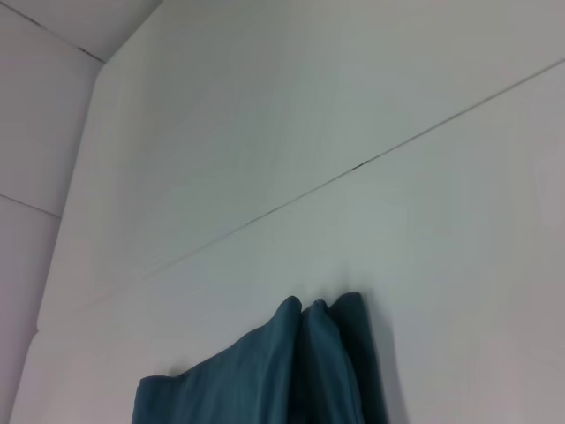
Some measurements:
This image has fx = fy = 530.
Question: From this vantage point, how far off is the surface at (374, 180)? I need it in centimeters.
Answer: 43.2

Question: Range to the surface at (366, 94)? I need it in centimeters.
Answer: 48.2

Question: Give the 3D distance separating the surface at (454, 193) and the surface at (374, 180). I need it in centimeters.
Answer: 7.7

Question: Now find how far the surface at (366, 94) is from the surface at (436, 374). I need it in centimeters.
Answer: 25.6

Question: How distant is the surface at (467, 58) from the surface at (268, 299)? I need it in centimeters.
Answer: 25.6

